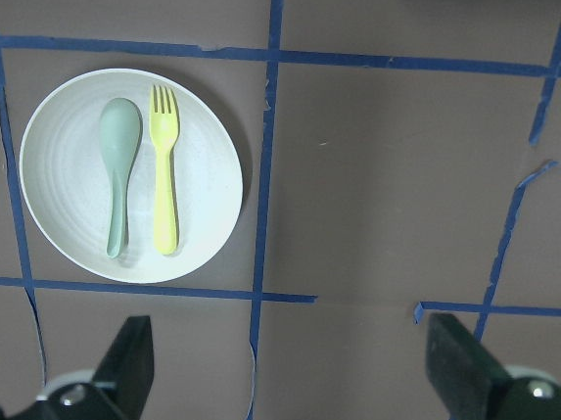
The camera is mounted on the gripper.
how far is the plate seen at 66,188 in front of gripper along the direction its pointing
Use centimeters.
Something like 27.3 centimeters.

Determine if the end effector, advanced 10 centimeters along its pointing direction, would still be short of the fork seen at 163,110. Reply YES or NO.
YES

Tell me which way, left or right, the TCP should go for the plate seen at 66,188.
It's left for the plate seen at 66,188.

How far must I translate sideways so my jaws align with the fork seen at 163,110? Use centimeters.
Best guess: 9.7 centimeters left.

